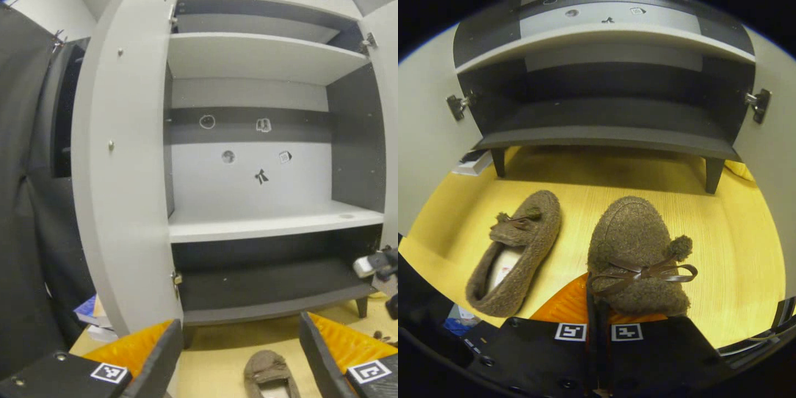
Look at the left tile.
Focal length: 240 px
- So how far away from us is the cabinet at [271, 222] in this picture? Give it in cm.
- ~45 centimeters
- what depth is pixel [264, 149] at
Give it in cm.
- ~63 centimeters
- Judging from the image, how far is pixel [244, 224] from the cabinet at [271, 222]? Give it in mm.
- ~54 millimeters
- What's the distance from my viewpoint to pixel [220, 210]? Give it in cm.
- ~66 centimeters
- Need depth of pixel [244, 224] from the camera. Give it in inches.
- ~18 inches
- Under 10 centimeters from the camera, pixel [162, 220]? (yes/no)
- no
